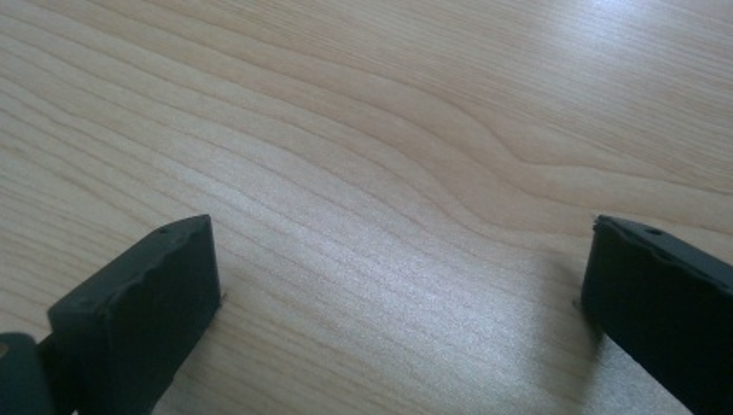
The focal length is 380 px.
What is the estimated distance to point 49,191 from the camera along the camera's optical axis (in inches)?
4.41

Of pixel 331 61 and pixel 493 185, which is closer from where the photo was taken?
pixel 493 185

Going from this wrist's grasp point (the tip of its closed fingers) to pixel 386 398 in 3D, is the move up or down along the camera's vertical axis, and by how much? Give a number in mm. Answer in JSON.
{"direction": "down", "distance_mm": 39}

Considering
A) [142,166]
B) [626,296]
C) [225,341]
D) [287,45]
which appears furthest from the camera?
[287,45]

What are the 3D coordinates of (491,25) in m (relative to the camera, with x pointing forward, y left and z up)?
(0.144, -0.048, 0.070)

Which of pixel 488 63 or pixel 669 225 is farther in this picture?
pixel 488 63

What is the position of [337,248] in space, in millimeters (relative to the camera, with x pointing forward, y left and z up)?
(105, 8, -11)

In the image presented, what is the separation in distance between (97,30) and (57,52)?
0.02 m

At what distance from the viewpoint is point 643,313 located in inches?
2.78

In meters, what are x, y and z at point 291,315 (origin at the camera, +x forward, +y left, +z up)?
(0.097, 0.019, -0.028)

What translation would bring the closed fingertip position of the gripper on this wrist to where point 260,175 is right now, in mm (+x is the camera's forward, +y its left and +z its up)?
(2, 41, 16)

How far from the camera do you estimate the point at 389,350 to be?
0.309 feet

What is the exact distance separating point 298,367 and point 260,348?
0.035 feet

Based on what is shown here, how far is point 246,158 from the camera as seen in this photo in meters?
0.12

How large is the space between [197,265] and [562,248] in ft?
0.31

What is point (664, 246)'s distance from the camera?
6.8 cm

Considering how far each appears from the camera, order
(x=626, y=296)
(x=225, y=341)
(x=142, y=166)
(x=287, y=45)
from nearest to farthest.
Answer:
1. (x=626, y=296)
2. (x=225, y=341)
3. (x=142, y=166)
4. (x=287, y=45)

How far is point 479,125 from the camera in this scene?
0.12m

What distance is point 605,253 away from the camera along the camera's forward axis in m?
0.08

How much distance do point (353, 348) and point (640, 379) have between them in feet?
0.23

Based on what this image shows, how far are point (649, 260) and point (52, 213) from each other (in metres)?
0.15

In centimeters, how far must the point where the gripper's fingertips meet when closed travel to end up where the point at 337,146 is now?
3.2

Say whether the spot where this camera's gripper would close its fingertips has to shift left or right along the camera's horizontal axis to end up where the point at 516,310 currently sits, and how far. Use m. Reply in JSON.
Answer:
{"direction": "right", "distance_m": 0.031}

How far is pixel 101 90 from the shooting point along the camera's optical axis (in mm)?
129

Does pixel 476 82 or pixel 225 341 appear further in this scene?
pixel 476 82

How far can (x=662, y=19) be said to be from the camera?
0.476ft
